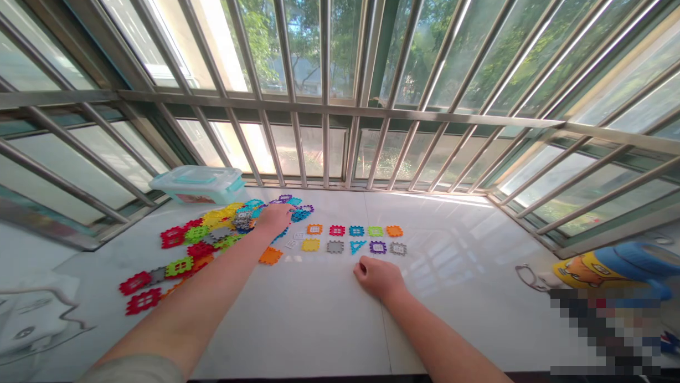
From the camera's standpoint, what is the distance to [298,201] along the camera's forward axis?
0.732 meters

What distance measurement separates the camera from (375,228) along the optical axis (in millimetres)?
597

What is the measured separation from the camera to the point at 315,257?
501 millimetres

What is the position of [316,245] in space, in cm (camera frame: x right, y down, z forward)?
(-7.2, 22.3, 53.5)

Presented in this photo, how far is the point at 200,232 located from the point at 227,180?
244mm

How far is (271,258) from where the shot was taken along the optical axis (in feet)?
1.615

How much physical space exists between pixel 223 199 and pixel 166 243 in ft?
0.733

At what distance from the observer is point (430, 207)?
2.958ft

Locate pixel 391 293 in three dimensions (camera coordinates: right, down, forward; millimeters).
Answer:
(117, 305, 374)

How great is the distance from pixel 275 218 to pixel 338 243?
8.62 inches

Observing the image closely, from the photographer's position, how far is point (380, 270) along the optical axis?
0.409m

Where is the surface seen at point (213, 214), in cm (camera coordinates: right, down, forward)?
(-44.9, 10.8, 63.3)

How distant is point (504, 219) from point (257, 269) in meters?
1.021

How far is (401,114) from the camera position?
0.539 metres

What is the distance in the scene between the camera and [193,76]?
156.0cm

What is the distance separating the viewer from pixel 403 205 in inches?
35.47
